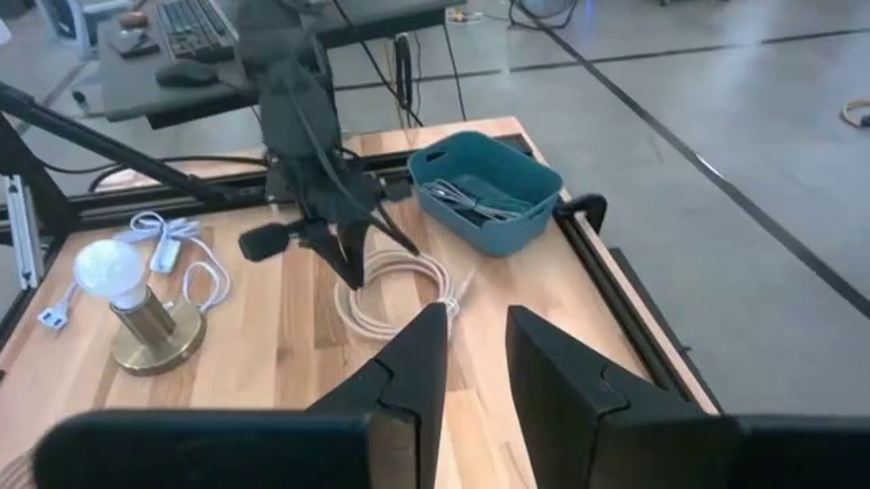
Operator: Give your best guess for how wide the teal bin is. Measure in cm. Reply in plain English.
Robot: Looks like 22.0 cm.
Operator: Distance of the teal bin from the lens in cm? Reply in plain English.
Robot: Around 70.5 cm.
